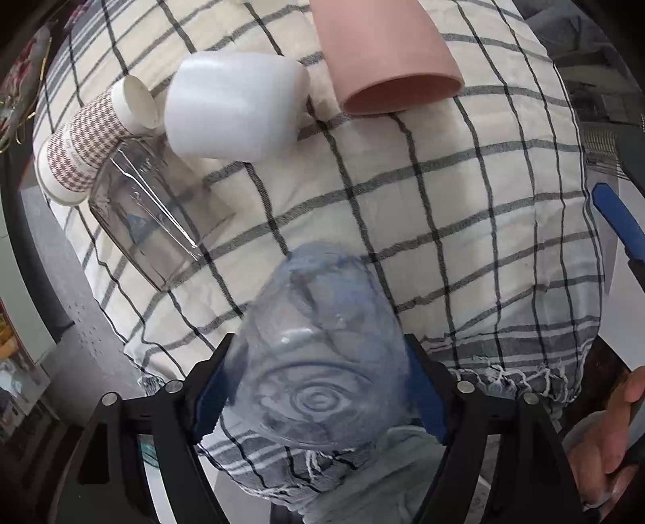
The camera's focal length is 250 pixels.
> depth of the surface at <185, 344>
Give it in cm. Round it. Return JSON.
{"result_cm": 22}
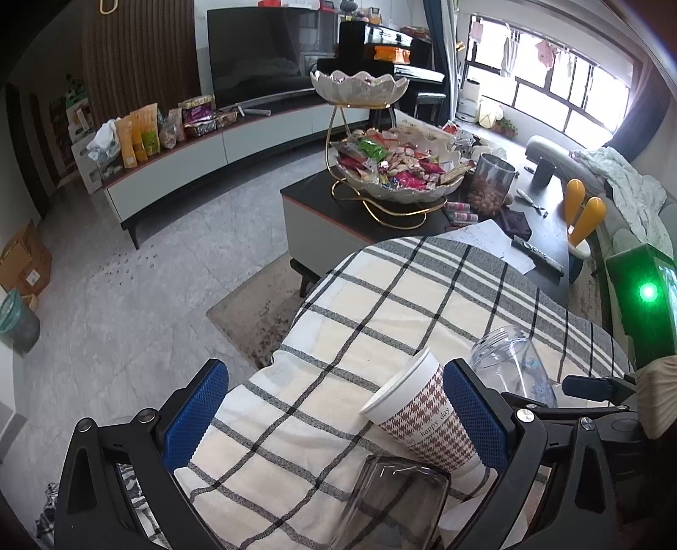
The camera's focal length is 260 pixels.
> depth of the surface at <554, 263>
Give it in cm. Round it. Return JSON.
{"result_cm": 45}
